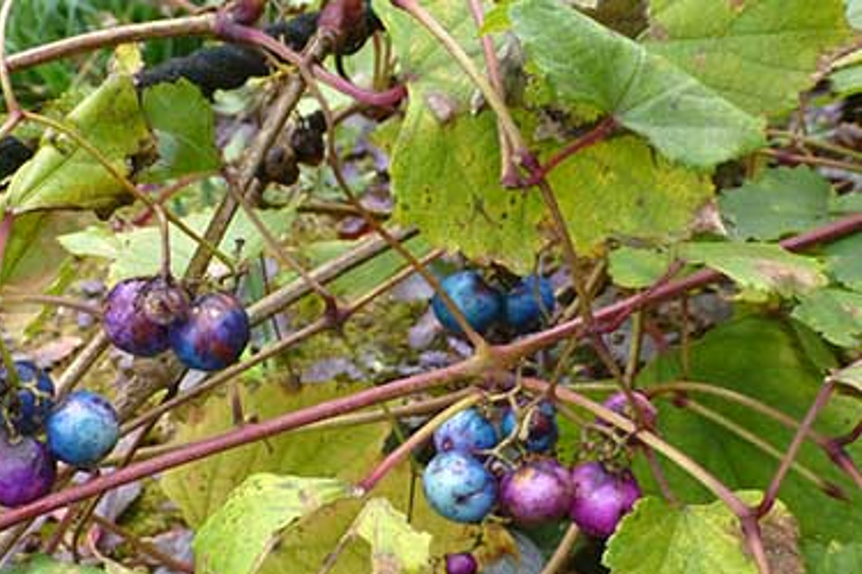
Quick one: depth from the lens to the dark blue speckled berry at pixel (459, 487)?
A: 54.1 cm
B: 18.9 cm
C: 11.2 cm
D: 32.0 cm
B
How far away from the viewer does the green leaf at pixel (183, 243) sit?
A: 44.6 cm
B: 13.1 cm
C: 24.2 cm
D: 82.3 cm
C
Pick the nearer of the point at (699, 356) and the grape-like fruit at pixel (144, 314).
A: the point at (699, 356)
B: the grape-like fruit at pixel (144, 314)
B
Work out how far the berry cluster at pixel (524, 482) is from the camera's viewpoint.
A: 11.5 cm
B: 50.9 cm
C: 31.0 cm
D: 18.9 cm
D
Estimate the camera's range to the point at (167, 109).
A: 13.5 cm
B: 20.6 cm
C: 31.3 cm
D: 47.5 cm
B
